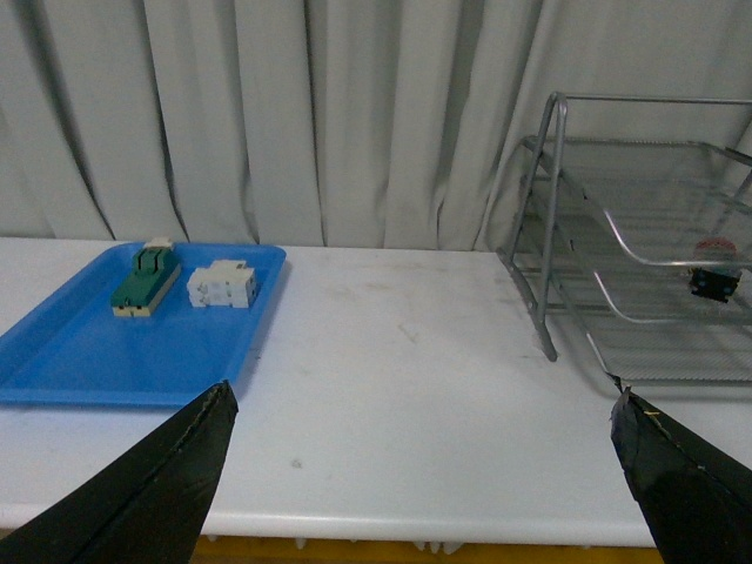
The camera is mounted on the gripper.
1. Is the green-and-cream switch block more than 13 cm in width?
No.
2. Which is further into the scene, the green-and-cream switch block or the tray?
The green-and-cream switch block.
